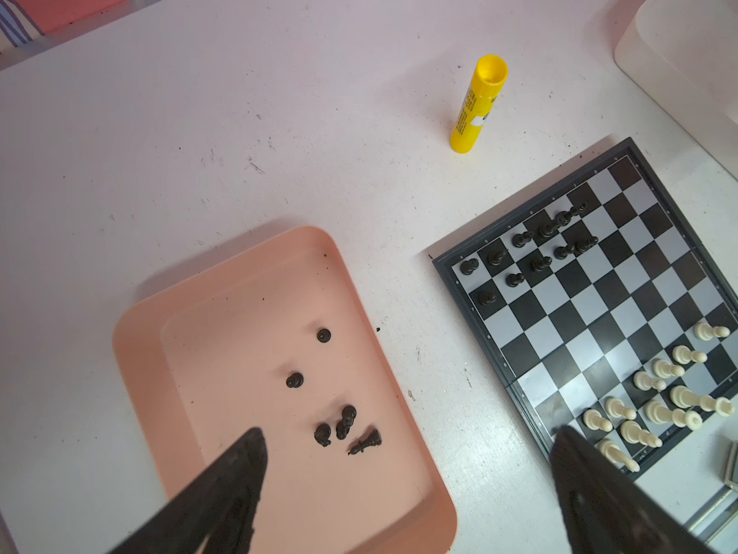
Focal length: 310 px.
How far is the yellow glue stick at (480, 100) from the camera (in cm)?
26.8
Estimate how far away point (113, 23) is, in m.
0.325
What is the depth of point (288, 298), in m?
0.292
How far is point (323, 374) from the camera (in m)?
0.284
